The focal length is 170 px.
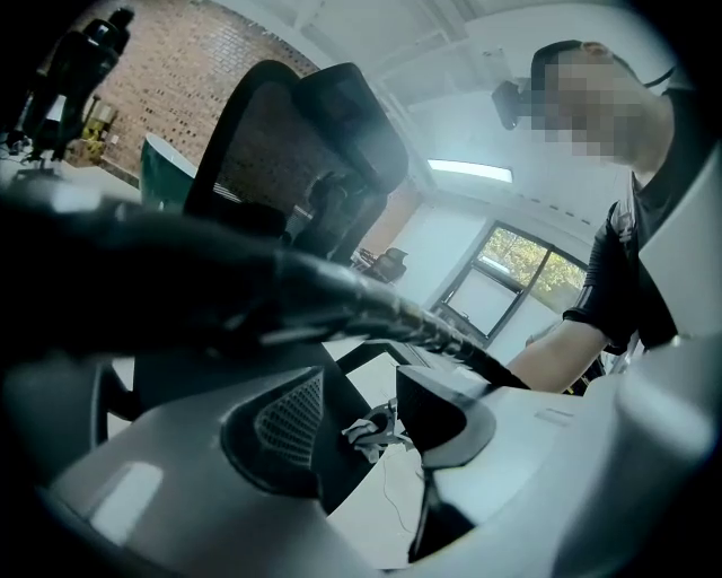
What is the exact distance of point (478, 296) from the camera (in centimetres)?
228.5

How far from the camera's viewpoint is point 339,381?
45.5 centimetres

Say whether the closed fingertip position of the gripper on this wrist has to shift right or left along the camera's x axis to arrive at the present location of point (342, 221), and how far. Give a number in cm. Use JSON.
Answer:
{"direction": "left", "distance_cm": 6.7}

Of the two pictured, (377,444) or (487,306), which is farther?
(487,306)

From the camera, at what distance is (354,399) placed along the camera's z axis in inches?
16.75

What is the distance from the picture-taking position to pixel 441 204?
2881 mm

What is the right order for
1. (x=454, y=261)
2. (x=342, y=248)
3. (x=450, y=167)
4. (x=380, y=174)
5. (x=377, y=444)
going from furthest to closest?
(x=454, y=261) → (x=450, y=167) → (x=342, y=248) → (x=380, y=174) → (x=377, y=444)

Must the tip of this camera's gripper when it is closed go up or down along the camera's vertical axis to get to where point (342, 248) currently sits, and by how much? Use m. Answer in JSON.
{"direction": "up", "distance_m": 0.177}

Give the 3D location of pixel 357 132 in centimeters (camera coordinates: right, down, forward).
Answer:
(-1.2, -37.8, 33.2)

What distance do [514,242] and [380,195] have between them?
285.7 centimetres

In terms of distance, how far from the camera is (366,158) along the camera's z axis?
1.256 feet

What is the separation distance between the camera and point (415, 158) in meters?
2.44

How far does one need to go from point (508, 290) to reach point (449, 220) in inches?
59.39

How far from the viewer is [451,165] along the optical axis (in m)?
1.83

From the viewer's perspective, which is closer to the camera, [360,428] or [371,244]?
[360,428]

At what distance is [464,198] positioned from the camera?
261.7 cm

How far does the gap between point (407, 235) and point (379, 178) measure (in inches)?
115.95

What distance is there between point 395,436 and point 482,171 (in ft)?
8.23

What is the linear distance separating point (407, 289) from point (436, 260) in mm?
678

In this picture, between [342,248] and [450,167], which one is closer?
[342,248]

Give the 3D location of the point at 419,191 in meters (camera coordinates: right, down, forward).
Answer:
(1.163, -1.948, 3.103)

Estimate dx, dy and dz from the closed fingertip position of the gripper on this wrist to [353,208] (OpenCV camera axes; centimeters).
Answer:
(-3.3, -29.5, 38.4)

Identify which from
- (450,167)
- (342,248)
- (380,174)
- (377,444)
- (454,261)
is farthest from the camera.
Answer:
(454,261)

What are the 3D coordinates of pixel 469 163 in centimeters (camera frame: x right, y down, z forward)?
(131.5, -151.2, 159.7)

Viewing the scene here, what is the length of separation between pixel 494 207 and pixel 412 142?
5.522 feet

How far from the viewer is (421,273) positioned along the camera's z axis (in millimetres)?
2752

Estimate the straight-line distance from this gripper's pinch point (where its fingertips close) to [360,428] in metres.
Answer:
0.33
